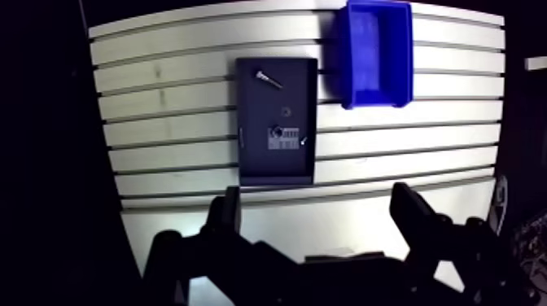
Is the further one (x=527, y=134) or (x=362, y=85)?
(x=527, y=134)

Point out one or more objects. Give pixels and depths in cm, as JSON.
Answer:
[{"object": "tray", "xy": [295, 98], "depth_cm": 49.9}]

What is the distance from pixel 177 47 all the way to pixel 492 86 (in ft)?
1.989

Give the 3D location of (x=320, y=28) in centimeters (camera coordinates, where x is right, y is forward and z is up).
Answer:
(9.5, 47.0, 20.6)

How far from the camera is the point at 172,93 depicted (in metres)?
0.499

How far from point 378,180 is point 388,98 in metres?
0.162

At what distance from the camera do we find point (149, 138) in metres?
0.523

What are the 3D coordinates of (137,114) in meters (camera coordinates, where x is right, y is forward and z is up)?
(-0.214, 0.509, 0.073)

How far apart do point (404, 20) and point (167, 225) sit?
54.5cm

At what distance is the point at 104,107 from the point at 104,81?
0.154 feet

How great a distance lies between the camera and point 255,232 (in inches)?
22.73

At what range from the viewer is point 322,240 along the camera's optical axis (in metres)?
0.584

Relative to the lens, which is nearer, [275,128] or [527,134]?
[275,128]

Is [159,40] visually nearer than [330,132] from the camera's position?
Yes

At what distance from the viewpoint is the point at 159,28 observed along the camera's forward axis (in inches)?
18.51

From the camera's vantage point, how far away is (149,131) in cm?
51.9

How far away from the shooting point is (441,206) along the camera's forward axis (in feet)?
1.862

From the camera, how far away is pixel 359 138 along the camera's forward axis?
1.735 feet
